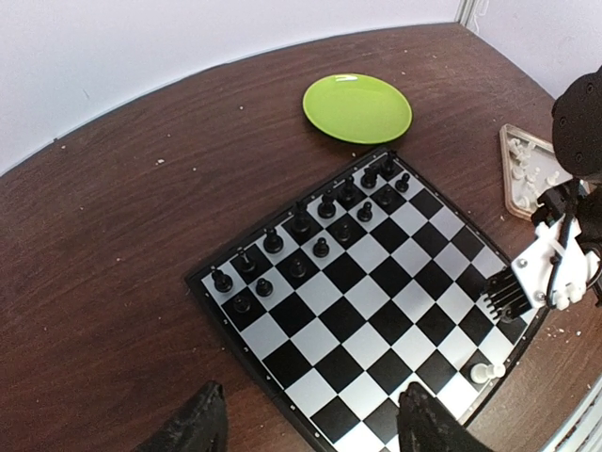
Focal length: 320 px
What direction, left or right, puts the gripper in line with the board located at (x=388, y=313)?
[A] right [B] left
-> [A]
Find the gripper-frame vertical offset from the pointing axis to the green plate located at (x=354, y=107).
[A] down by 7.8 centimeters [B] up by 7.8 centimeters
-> [B]
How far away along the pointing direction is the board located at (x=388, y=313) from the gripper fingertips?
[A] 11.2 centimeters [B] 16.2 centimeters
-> [B]
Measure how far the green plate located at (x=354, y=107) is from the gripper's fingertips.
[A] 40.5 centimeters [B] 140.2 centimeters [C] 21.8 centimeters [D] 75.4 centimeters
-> [A]
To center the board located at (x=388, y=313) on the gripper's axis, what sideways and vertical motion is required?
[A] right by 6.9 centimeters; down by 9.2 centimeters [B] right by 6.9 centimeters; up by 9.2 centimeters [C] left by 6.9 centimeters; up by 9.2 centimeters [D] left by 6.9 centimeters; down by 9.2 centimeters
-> [A]
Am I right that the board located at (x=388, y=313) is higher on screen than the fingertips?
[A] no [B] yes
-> [B]
